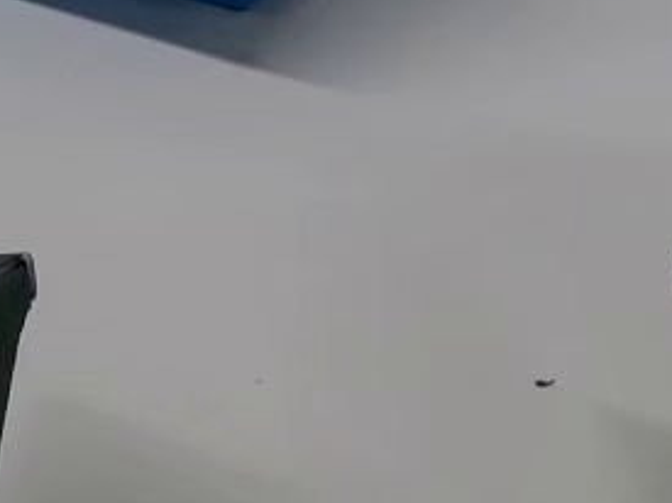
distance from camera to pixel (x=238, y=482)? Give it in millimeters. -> About 124 mm
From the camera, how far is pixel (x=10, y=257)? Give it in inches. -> About 3.8 in
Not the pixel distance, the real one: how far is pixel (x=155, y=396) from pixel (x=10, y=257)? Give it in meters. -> About 0.039 m
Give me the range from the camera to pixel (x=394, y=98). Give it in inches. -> About 7.8 in
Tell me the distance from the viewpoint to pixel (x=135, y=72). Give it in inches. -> About 7.8 in
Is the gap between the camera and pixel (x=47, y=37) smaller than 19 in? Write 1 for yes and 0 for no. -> 1
